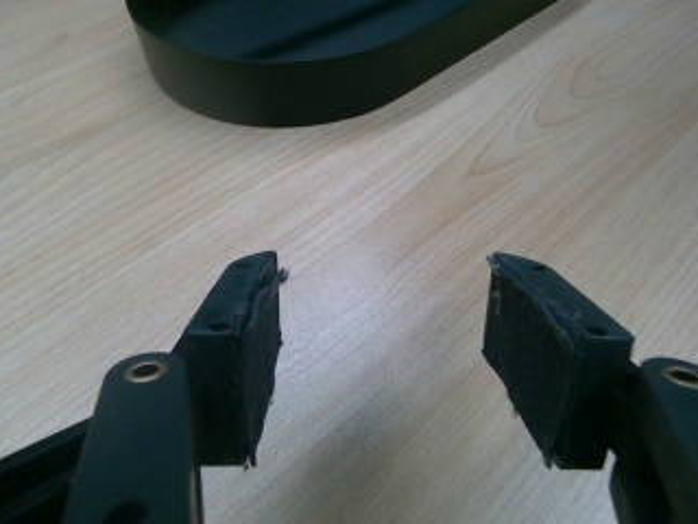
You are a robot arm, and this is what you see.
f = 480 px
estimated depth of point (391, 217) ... 17.6 cm
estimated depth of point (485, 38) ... 24.2 cm
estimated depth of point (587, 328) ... 7.2 cm
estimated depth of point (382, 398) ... 13.5 cm
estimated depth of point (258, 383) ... 8.2 cm
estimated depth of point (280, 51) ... 23.9 cm
